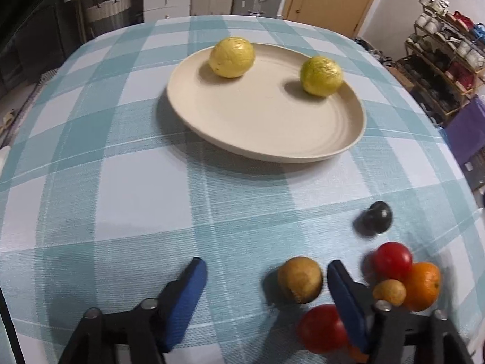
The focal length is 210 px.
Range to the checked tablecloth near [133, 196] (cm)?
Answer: ~14.9cm.
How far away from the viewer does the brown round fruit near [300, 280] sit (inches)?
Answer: ~4.9in.
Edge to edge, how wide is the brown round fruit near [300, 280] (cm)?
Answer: ~2.9cm.
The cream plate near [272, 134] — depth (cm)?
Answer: ~20.1cm.
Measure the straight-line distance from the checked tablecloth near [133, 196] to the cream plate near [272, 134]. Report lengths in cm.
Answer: ~14.0cm.
